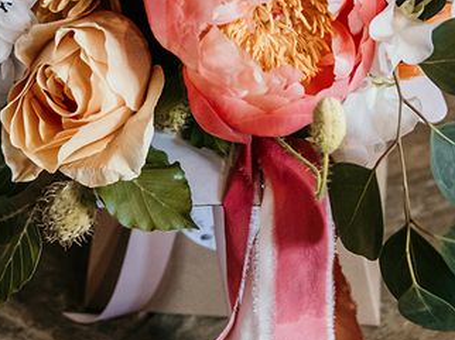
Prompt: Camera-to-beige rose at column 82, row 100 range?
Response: approximately 0.806 metres

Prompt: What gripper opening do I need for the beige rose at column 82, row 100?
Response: approximately 0.077 metres

